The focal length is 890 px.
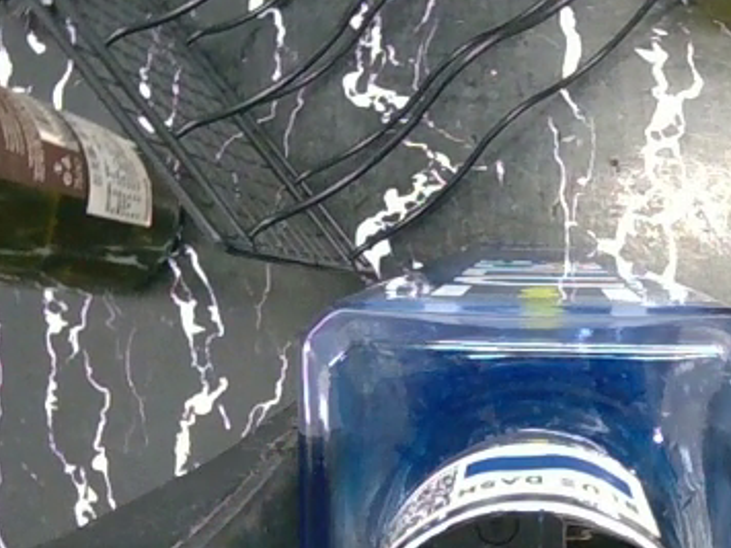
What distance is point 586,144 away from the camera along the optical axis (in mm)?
388

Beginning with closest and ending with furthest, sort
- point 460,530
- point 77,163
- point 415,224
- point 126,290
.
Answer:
point 460,530 → point 77,163 → point 415,224 → point 126,290

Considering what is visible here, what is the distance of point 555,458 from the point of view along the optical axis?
0.102 meters

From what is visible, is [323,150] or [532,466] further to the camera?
[323,150]

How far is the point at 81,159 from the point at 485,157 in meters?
0.163

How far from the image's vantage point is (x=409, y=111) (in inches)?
16.21

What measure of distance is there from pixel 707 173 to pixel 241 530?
12.87 inches

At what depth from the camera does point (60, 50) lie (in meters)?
0.458

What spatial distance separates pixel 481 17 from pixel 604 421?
32.3 cm

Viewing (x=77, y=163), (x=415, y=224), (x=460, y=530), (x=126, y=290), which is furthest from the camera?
(x=126, y=290)

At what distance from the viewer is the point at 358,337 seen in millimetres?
120

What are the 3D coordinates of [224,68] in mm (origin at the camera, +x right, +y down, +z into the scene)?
(-62, -95, 437)

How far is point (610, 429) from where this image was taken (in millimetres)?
113

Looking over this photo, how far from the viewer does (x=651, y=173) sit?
37.9 centimetres

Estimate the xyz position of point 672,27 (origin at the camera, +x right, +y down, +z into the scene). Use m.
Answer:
(0.137, -0.110, 0.381)

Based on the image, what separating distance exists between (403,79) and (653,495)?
329mm

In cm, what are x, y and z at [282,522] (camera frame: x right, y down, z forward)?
(-1.0, 3.1, 11.3)

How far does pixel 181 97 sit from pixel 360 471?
0.347 m

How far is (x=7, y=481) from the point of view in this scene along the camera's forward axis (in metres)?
0.452

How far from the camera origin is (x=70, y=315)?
44.9cm

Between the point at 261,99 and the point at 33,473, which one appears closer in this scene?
the point at 261,99

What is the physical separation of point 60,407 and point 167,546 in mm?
380
